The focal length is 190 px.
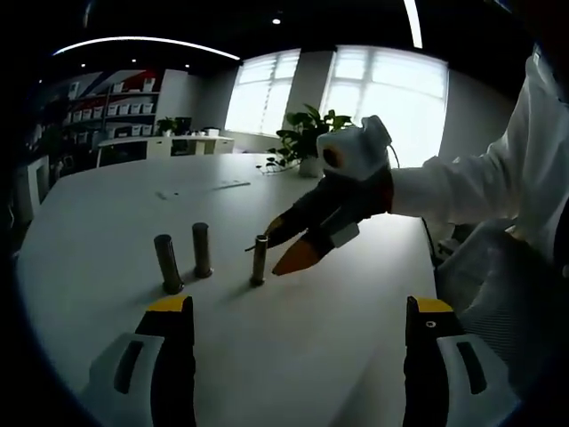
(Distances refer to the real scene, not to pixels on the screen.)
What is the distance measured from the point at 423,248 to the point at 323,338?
0.404 metres

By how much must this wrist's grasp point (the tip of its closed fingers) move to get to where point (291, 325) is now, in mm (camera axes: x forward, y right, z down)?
(56, -9, 53)

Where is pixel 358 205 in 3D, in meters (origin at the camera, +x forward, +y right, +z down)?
(0.197, 0.068, -0.013)

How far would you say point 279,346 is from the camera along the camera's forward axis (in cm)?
14.6

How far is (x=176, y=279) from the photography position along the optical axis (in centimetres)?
16.5

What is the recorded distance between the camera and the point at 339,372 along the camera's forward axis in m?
0.126

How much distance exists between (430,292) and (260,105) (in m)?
3.886

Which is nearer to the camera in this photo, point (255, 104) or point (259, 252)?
point (259, 252)

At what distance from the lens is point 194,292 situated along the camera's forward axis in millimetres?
177

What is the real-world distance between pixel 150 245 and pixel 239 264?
5.66 inches

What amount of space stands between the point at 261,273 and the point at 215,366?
0.121m

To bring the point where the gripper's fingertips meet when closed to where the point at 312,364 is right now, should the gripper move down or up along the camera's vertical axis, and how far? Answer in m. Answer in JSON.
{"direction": "down", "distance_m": 0.075}

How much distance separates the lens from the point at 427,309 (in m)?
0.078

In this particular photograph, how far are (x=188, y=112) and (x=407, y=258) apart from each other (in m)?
5.889

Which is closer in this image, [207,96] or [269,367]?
[269,367]

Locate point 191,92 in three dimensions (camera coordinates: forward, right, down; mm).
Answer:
(3868, -2999, -3583)

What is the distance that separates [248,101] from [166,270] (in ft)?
13.608

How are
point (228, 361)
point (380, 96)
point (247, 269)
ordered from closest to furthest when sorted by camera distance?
point (228, 361), point (247, 269), point (380, 96)

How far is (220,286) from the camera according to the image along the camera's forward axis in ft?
0.649

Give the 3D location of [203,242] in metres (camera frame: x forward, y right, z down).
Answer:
(0.185, -0.101, 0.027)

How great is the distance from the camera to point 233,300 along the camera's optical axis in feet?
0.606

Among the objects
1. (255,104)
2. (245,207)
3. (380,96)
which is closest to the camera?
(245,207)

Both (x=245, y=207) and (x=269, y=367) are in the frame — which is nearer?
(x=269, y=367)

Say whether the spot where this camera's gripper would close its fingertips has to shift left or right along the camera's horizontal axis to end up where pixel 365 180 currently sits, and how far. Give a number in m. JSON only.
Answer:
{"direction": "right", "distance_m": 0.069}

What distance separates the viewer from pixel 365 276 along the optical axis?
275mm

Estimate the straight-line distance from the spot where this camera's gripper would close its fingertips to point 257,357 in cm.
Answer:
7.6

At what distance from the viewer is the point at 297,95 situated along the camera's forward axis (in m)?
2.609
